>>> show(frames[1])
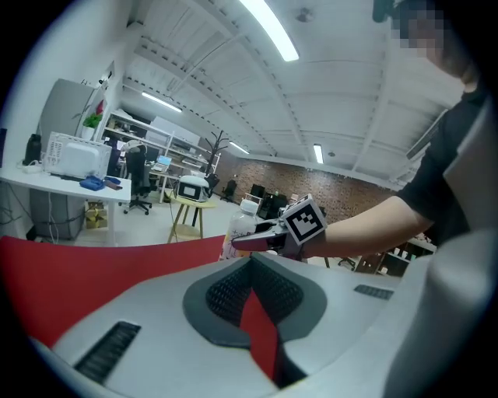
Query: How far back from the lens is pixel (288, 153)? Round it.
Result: From the viewpoint of this photo, pixel (288, 153) is 4.4 metres away.
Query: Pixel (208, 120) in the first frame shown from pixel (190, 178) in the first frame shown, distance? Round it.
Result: The actual distance between pixel (208, 120) in the first frame shown and pixel (190, 178) in the first frame shown is close to 3.7 metres.
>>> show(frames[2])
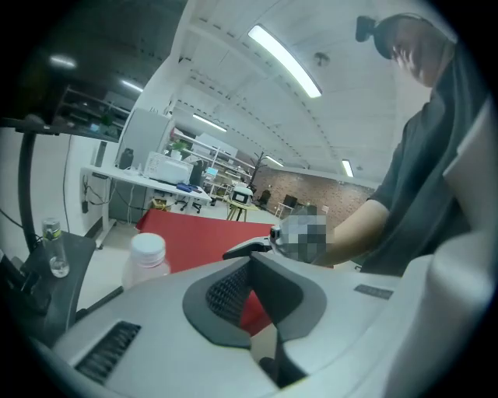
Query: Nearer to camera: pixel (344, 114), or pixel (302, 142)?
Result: Checking pixel (344, 114) against pixel (302, 142), the one with less depth is pixel (344, 114).
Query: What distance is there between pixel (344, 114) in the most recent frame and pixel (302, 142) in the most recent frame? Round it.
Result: Straight-line distance, pixel (344, 114) in the most recent frame to pixel (302, 142) in the most recent frame: 1.8 metres.
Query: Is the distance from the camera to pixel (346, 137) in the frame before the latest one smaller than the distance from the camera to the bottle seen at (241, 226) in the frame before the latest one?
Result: No
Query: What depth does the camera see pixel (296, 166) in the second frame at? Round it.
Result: Pixel (296, 166) in the second frame appears at a camera distance of 5.3 metres.
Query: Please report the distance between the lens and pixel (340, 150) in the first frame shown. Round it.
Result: Pixel (340, 150) in the first frame shown is at a depth of 2.8 metres.
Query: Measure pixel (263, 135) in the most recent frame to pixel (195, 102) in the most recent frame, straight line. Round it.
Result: The vector from pixel (263, 135) in the most recent frame to pixel (195, 102) in the most recent frame has a length of 2.5 metres.
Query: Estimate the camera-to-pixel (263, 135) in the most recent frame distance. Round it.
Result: From where the picture was taken, pixel (263, 135) in the most recent frame is about 3.8 metres away.
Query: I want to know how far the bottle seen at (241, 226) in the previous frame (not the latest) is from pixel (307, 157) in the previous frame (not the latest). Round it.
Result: The straight-line distance between the bottle seen at (241, 226) in the previous frame (not the latest) and pixel (307, 157) in the previous frame (not the latest) is 4.5 metres.
